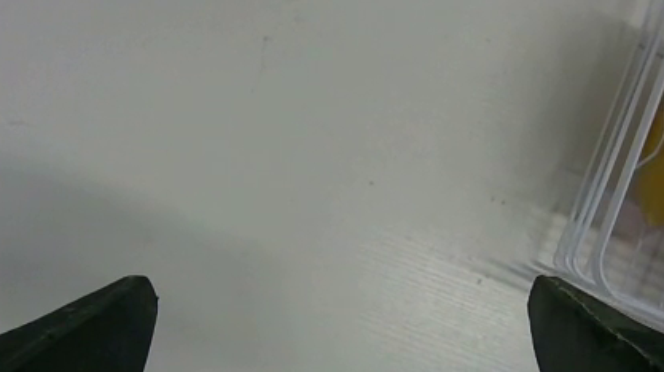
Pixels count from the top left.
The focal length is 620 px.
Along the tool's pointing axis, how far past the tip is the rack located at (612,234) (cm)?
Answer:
19.3 centimetres
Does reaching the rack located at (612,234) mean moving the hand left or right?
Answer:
Right
